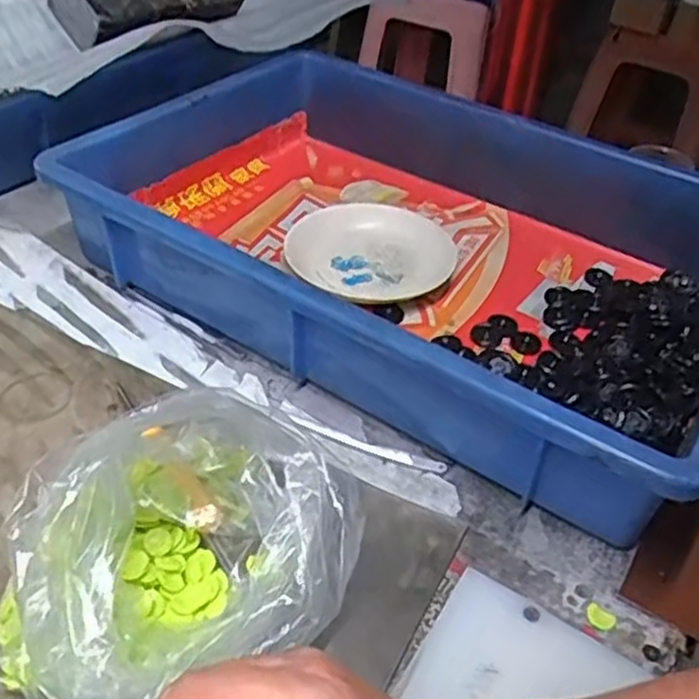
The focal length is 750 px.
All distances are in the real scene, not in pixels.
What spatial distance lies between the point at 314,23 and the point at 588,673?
569 millimetres

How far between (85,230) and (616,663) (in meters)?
0.41

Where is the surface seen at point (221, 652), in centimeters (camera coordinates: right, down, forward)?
(-5.0, 11.8, 29.0)

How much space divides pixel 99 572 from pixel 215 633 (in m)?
0.05

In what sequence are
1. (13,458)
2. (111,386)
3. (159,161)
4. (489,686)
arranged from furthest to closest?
(159,161) > (111,386) > (13,458) > (489,686)

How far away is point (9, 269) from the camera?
19.56 inches

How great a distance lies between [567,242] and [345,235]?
0.545 ft

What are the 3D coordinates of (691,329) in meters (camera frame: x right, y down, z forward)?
(0.208, -0.012, 0.454)

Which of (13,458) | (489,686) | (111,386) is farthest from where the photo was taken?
(111,386)

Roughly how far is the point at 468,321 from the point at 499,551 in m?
0.17

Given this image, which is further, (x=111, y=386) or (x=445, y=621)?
(x=111, y=386)

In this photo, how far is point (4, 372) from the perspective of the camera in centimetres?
43.1

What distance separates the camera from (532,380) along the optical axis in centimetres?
44.8

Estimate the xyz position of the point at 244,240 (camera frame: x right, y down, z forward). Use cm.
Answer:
(-7.7, -7.9, 54.4)

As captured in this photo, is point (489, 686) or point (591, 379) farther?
point (591, 379)

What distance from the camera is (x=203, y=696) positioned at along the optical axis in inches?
8.45

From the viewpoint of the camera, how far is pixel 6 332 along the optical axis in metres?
0.46

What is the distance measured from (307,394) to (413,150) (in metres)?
0.30

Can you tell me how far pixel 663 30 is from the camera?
134.5cm

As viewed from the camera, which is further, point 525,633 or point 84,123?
point 84,123

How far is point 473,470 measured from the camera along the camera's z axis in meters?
0.40

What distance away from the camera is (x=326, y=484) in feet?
1.10

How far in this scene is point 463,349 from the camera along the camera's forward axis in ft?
1.52
